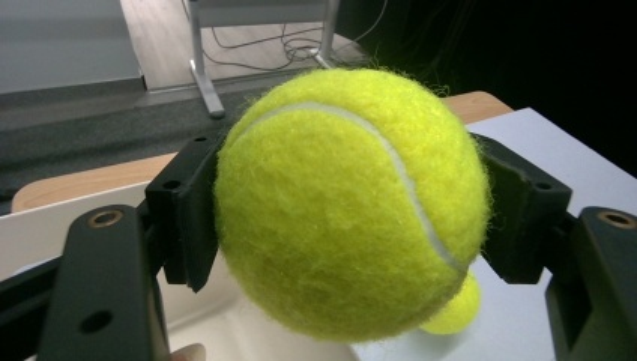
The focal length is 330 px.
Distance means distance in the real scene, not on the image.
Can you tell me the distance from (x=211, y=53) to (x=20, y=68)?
36.66 inches

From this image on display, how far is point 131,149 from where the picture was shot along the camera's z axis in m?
1.358

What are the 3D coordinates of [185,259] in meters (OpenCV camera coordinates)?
(-0.030, 0.018, 0.074)

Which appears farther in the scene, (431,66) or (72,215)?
(431,66)

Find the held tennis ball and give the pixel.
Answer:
[349, 199]

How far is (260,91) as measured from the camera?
1825 millimetres

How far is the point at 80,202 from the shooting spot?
0.169m

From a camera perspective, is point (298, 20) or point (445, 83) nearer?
point (445, 83)

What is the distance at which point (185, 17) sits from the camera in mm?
2332

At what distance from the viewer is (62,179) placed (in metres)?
0.384

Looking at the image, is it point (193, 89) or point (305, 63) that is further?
point (305, 63)

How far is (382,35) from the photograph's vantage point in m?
1.926

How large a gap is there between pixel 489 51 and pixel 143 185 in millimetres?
1578

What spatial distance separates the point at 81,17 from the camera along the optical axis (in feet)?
4.605

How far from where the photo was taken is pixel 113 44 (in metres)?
1.521

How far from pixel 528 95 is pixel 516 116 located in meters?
0.873

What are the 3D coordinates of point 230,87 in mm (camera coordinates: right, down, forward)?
(-486, -512, 1799)

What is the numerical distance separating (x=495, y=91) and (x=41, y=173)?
1862 millimetres
